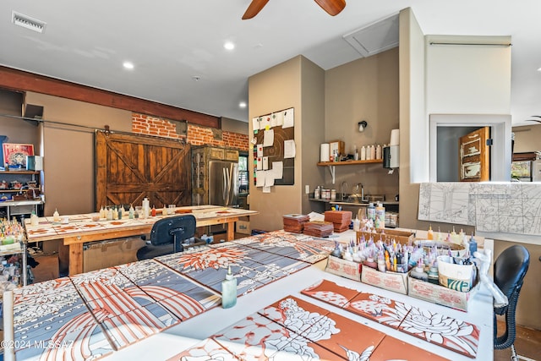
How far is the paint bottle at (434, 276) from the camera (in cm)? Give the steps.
Endpoints: (433, 266), (434, 283)
Physical size ≈ 7.2 cm
Apparent size = sqrt((434 - 433)^2 + (283 - 266)^2) = 17 px
Focal length ≈ 250 px
Distance from the camera = focal length * physical size / apparent size = 250 * 7.2 / 17 = 105.9 cm
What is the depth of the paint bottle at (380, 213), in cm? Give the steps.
Endpoints: (380, 203), (379, 228)
Physical size ≈ 22.0 cm
Apparent size = sqrt((380 - 379)^2 + (228 - 203)^2) = 25 px
Distance from the camera = focal length * physical size / apparent size = 250 * 22.0 / 25 = 220.0 cm
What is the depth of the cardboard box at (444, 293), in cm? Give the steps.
Endpoints: (407, 286), (468, 302)
Physical size ≈ 24.0 cm
Apparent size = sqrt((468 - 407)^2 + (302 - 286)^2) = 63 px
Distance from the camera = focal length * physical size / apparent size = 250 * 24.0 / 63 = 95.2 cm
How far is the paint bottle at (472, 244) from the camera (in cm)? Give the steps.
Endpoints: (472, 234), (473, 256)
Physical size ≈ 12.9 cm
Apparent size = sqrt((473 - 472)^2 + (256 - 234)^2) = 22 px
Distance from the camera = focal length * physical size / apparent size = 250 * 12.9 / 22 = 146.6 cm
